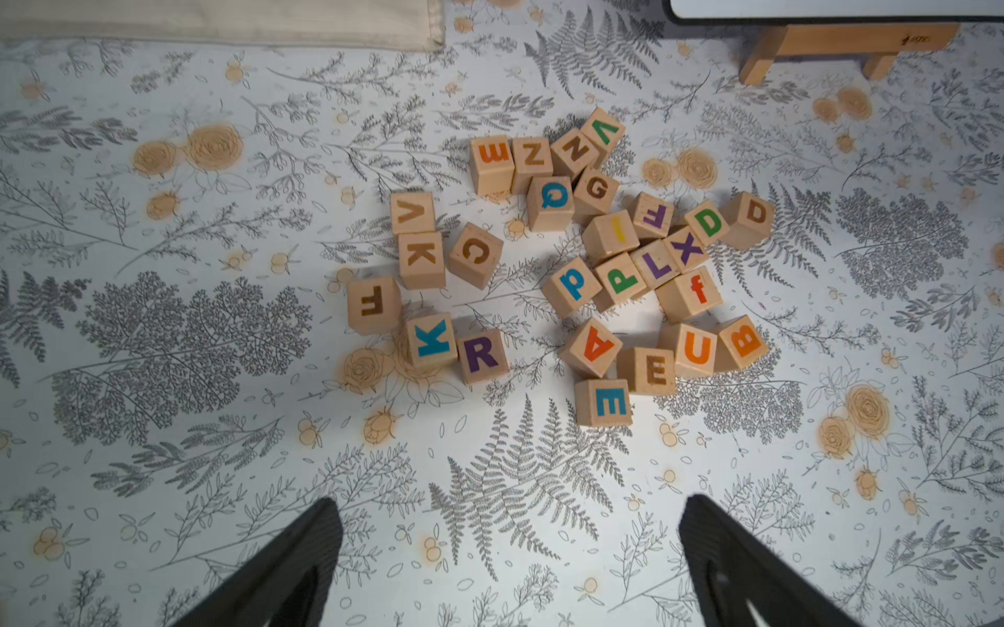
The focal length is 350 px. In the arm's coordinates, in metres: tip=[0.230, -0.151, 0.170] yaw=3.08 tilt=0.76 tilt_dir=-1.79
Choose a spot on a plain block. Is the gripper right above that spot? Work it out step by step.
Plain block: pixel (601, 395)
Spot straight below the gripper: (473, 454)
Gap right in the image ≈ 0.083 m
Gap up in the image ≈ 0.036 m
Image right, in the arm's axes = (cos(yaw), sin(yaw)) = (cos(3.08), sin(3.08)) = (-0.998, 0.062)
Image up, in the arm's axes = (-sin(yaw), cos(yaw)) = (-0.062, -0.998)
Move = gap right * image right + gap up * image up = 0.083 * (-0.998, 0.062) + 0.036 * (-0.062, -0.998) = (-0.085, -0.031) m
New position = tip + move = (0.230, -0.151) + (-0.085, -0.031) = (0.145, -0.182) m
Length of the move = sqrt((-0.085)^2 + (-0.031)^2) = 0.090 m
Lined up (within 0.02 m)? 0.090 >= 0.02, so no
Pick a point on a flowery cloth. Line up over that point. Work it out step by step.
Flowery cloth: pixel (200, 171)
Spot straight below the gripper: (473, 454)
Gap right in the image ≈ -0.212 m
Gap up in the image ≈ 0.195 m
Image right, in the arm's axes = (cos(yaw), sin(yaw)) = (cos(3.08), sin(3.08)) = (-0.998, 0.062)
Image up, in the arm's axes = (-sin(yaw), cos(yaw)) = (-0.062, -0.998)
Move = gap right * image right + gap up * image up = -0.212 * (-0.998, 0.062) + 0.195 * (-0.062, -0.998) = (0.199, -0.208) m
New position = tip + move = (0.230, -0.151) + (0.199, -0.208) = (0.429, -0.359) m
Length of the move = sqrt(0.199^2 + (-0.208)^2) = 0.288 m
Lined up to begin with (within 0.02 m)? 0.288 >= 0.02, so no
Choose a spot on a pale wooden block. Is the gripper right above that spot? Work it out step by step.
Pale wooden block: pixel (420, 246)
Spot straight below the gripper: (473, 454)
Gap right in the image ≈ -0.041 m
Gap up in the image ≈ 0.131 m
Image right, in the arm's axes = (cos(yaw), sin(yaw)) = (cos(3.08), sin(3.08)) = (-0.998, 0.062)
Image up, in the arm's axes = (-sin(yaw), cos(yaw)) = (-0.062, -0.998)
Move = gap right * image right + gap up * image up = -0.041 * (-0.998, 0.062) + 0.131 * (-0.062, -0.998) = (0.033, -0.133) m
New position = tip + move = (0.230, -0.151) + (0.033, -0.133) = (0.263, -0.284) m
Length of the move = sqrt(0.033^2 + (-0.133)^2) = 0.137 m
Lined up (within 0.02 m)? 0.137 >= 0.02, so no
